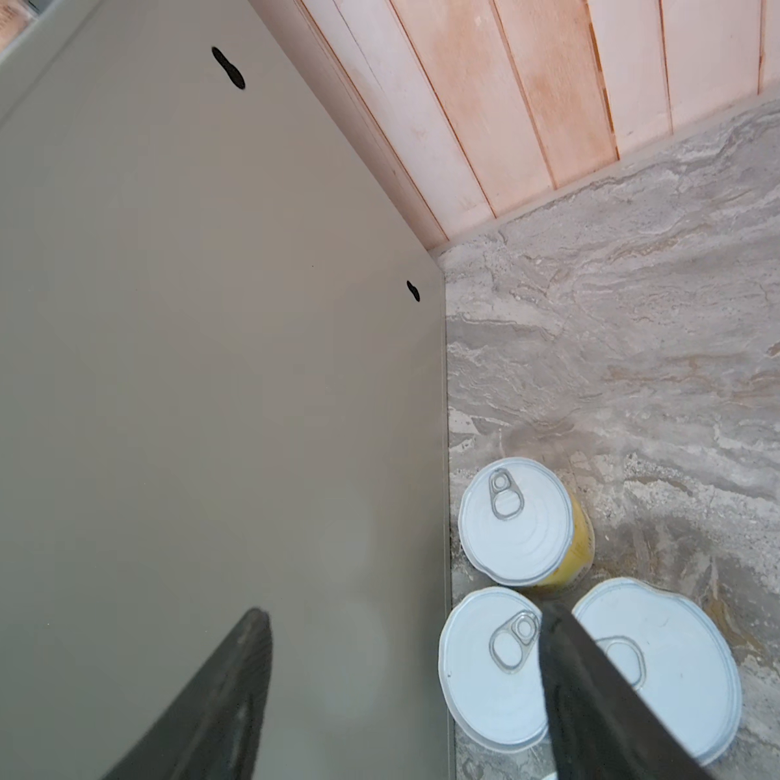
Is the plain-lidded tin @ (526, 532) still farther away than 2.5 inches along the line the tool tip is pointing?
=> Yes.
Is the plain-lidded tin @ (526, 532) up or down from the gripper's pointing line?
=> Down.
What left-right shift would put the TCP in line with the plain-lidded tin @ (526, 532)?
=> Right 3.2 inches.
